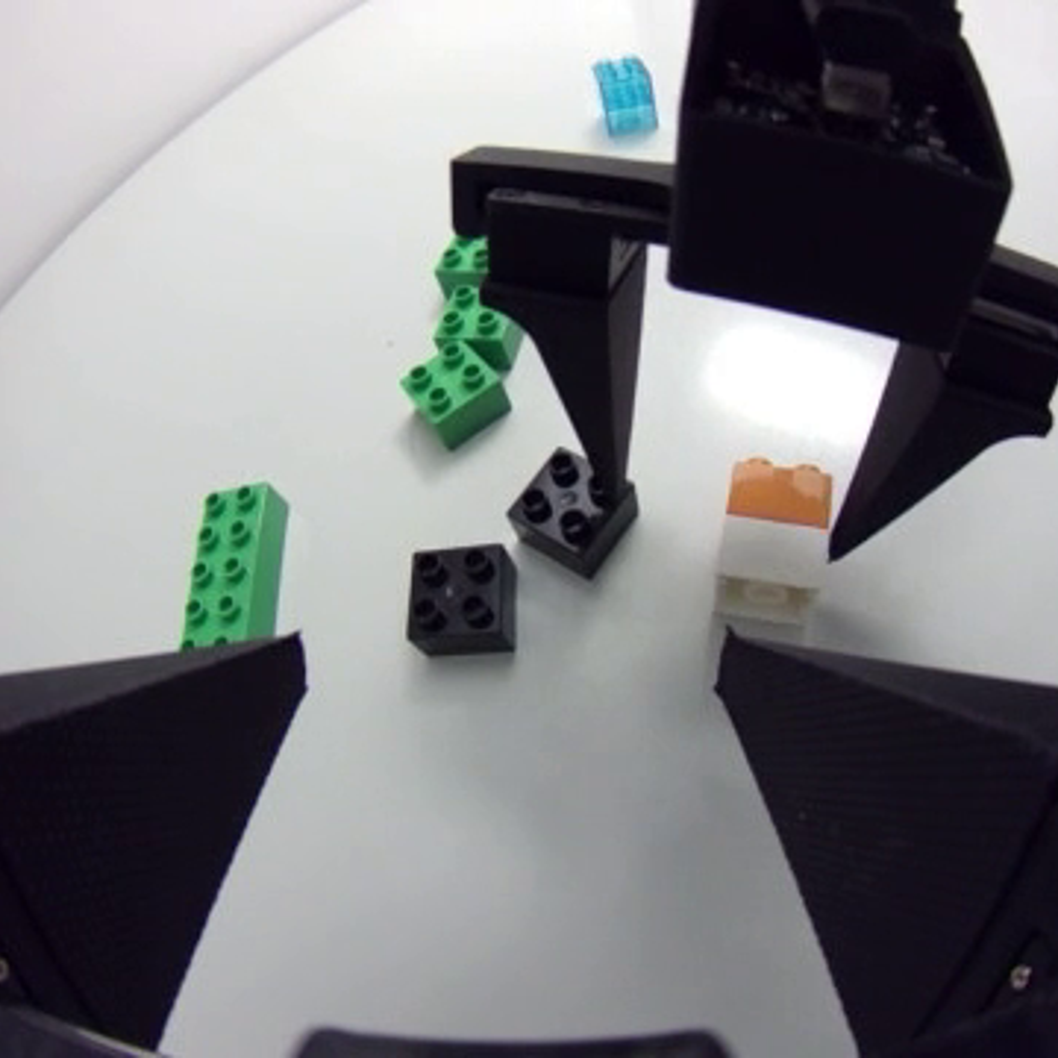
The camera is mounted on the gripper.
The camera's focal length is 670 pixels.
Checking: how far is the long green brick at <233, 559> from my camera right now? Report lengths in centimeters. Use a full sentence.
The long green brick at <233, 559> has a depth from the camera of 23.8 cm.
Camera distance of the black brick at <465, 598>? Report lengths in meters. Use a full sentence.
Seen from the camera, the black brick at <465, 598> lies at a depth of 0.206 m.
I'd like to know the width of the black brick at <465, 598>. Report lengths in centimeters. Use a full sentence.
The span of the black brick at <465, 598> from edge to edge is 3.4 cm.
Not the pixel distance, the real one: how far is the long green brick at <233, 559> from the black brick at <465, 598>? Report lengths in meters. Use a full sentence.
The long green brick at <233, 559> and the black brick at <465, 598> are 0.097 m apart.
